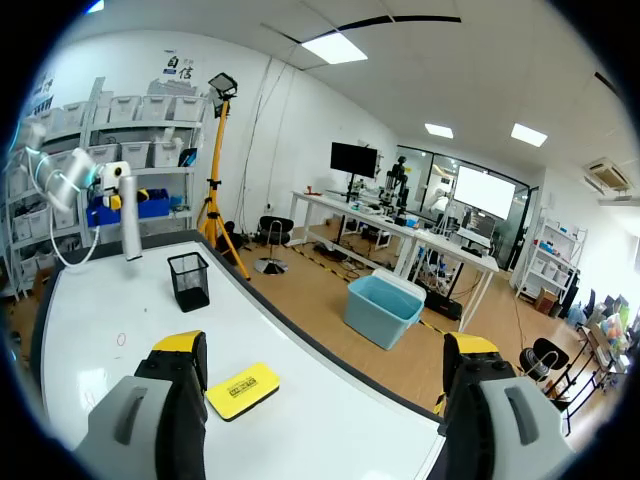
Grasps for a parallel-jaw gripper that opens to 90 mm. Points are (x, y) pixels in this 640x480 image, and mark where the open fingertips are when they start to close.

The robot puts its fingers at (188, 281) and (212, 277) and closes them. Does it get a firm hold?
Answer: No

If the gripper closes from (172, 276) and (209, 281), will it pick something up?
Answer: No

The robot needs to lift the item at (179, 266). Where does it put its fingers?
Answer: [[171, 283], [208, 274]]

